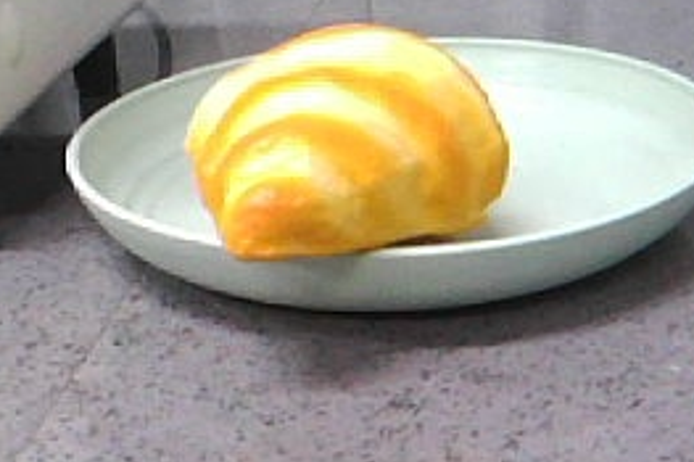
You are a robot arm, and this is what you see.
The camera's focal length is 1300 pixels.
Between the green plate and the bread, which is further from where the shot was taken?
The green plate.
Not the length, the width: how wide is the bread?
About 7.8 centimeters.
